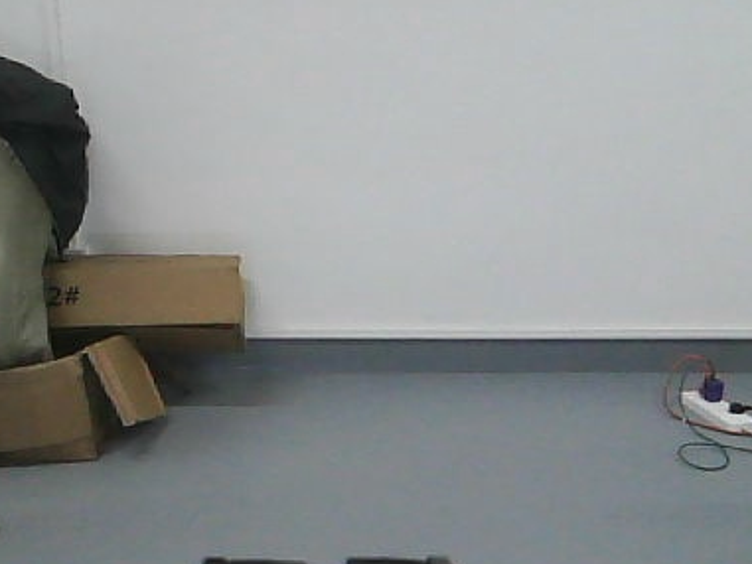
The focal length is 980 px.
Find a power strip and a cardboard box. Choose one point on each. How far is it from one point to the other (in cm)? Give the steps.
Power strip: at (709, 413), depth ≈ 241.2 cm
Cardboard box: at (174, 302), depth ≈ 235.6 cm
Gap across the image ≈ 133.0 cm
Depth gap = 241.2 - 235.6 = 5.6 cm
Total distance = sqrt(gap across the image^2 + depth gap^2) = sqrt(133.0^2 + 5.6^2) = 133.1 cm
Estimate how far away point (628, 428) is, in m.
2.38
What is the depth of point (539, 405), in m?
2.52
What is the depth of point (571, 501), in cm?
204.3
